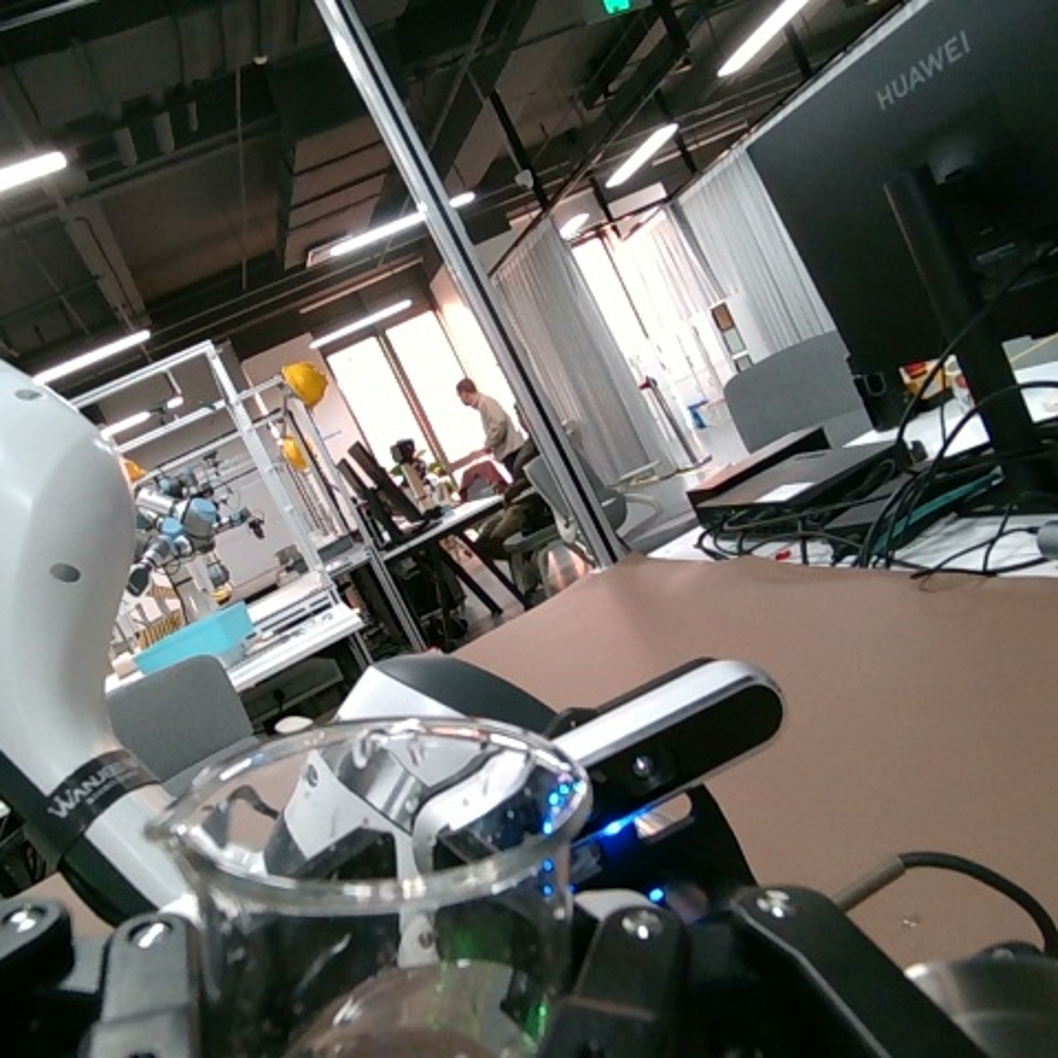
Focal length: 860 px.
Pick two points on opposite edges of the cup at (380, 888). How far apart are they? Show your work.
Actual span ≈ 4.6 cm
Edge pixels: (195, 888), (567, 888)
Span in the image = 567 - 195 = 372 px
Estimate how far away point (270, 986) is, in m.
0.097
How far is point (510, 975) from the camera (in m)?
0.100
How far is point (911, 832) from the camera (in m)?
0.433
